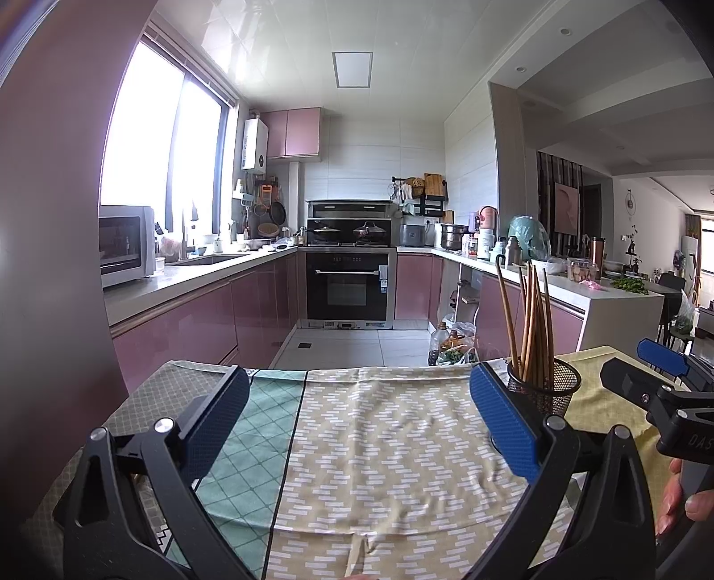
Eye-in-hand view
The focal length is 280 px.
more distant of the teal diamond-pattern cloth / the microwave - The microwave
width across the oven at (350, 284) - 86.0 centimeters
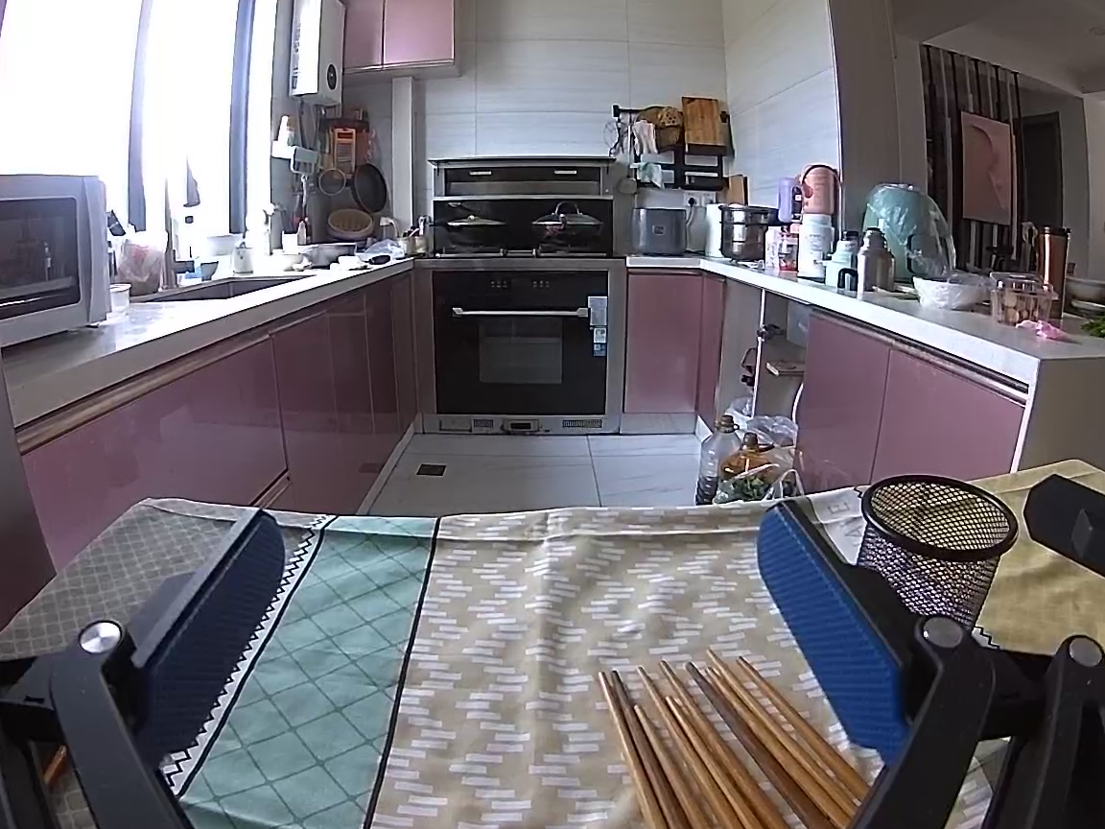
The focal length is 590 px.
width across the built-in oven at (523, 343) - 84.7 centimeters
